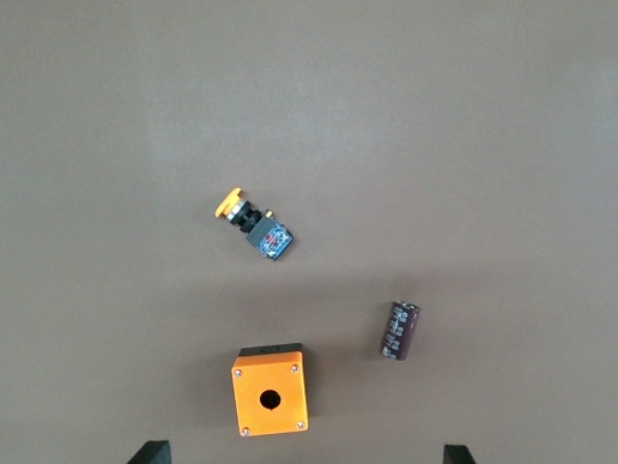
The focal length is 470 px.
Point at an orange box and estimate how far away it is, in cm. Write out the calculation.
Location: (268, 372)
Edges: (265, 347), (273, 433)
Size in pixels = √((273 − 265)² + (433 − 347)²) = 86 px
Actual size ≈ 9.2 cm
Distance from the camera = focal length × actual size ÷ size in pixels = 470 × 9.2 ÷ 86 = 50.3 cm
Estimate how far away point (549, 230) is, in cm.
52.5
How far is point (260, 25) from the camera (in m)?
0.46
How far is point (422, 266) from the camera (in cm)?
52.4
